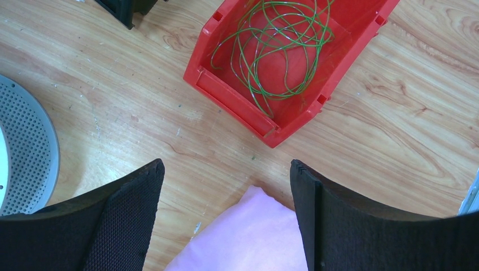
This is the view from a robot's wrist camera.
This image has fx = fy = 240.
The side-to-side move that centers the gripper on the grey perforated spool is 21 cm left.
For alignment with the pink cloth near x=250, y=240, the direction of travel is right.
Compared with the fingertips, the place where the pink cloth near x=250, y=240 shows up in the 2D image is lower.
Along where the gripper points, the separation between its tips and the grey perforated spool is 8 cm.
